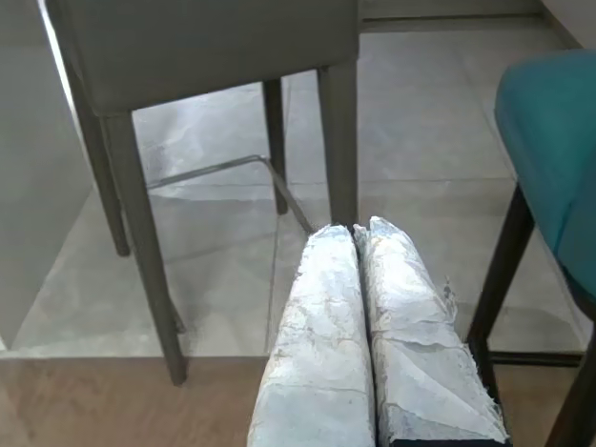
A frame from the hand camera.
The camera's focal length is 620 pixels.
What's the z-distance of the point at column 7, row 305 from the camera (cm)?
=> 119.8 cm
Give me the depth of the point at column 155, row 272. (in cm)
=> 96.4 cm
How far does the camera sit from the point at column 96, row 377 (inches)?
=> 44.8 in
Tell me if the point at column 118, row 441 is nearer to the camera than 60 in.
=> yep
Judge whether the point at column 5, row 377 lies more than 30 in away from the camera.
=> yep
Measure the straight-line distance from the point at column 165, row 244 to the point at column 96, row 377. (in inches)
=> 15.9 in
